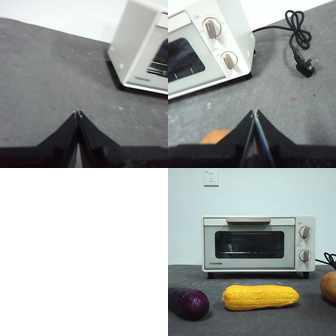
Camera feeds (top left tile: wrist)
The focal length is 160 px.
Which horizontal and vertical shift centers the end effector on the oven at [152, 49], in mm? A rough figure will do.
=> right: 157; up: 22
